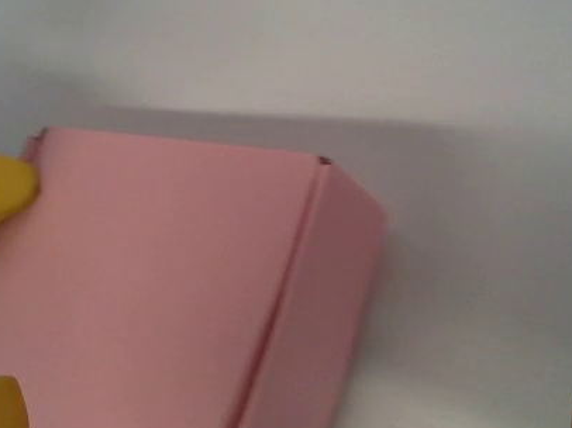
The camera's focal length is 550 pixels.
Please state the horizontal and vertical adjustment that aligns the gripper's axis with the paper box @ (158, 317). Aligning the claw with the paper box @ (158, 317) in the tool frame takes 4.2 centimeters to the left and 3.0 centimeters down.
